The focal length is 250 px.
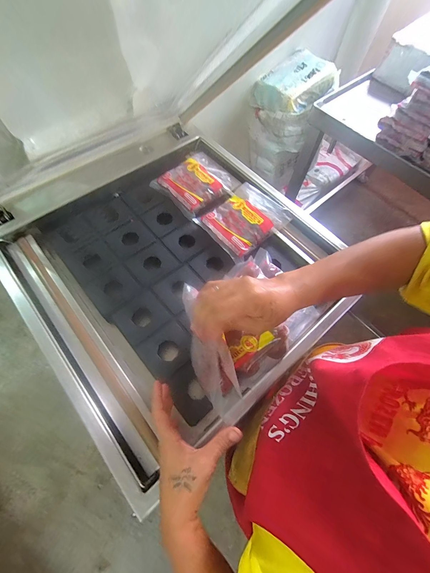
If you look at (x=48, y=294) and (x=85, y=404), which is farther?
(x=48, y=294)

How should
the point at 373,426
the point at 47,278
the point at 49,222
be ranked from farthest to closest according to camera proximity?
1. the point at 49,222
2. the point at 47,278
3. the point at 373,426

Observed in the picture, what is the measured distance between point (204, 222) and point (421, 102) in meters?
0.592

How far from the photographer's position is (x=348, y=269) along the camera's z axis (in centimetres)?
30.9

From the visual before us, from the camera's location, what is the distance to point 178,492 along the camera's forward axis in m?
0.276

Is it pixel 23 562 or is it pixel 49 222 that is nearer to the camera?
pixel 49 222

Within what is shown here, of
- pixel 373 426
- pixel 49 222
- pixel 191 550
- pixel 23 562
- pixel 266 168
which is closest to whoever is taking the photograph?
pixel 373 426

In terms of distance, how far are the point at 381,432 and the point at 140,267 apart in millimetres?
464

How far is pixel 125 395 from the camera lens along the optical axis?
407 mm

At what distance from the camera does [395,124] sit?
2.150 ft

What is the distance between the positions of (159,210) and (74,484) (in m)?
1.098

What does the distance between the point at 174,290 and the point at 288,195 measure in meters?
1.336

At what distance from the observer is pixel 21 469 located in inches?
38.69

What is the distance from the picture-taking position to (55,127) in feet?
1.794

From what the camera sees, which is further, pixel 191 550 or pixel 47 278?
pixel 47 278

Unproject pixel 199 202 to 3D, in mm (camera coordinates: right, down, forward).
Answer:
(-35, -189, 573)

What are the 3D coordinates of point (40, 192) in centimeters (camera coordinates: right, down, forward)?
(-38.0, -20.4, 55.1)

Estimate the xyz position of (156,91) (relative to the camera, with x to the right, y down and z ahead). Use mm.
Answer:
(-132, -443, 576)

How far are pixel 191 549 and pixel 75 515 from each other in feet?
3.293

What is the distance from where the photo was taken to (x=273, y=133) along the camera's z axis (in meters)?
1.252

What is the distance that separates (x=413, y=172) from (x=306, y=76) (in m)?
0.726

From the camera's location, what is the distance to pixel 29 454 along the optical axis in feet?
3.305

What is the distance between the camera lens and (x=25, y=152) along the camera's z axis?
0.509 meters
